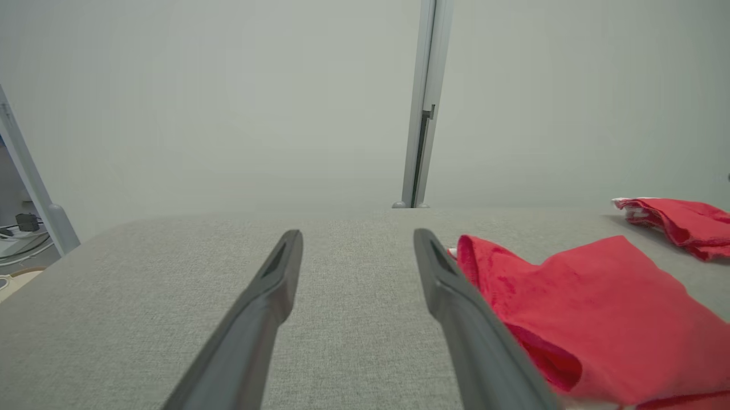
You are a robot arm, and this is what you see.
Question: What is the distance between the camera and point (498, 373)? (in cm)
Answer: It's 5.7 centimeters away.

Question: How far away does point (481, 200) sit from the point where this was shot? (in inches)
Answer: Somewhere near 30.9 inches.

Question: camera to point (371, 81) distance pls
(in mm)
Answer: 644 millimeters, roughly.

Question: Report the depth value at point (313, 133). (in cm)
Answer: 68.8 centimeters, roughly.

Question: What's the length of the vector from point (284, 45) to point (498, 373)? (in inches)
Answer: Close to 27.9 inches.

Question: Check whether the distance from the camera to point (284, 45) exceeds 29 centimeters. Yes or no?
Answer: Yes

